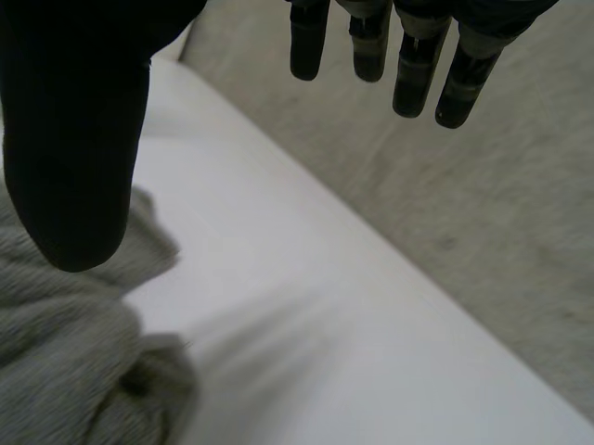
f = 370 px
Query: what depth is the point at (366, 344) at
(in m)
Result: 0.416 meters
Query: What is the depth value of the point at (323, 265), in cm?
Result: 50.3 centimeters
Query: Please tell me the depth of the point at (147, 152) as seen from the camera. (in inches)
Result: 19.7 inches
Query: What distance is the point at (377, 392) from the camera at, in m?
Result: 0.363 meters
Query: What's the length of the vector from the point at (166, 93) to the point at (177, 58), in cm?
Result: 27.3 centimeters
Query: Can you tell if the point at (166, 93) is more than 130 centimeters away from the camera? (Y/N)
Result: N
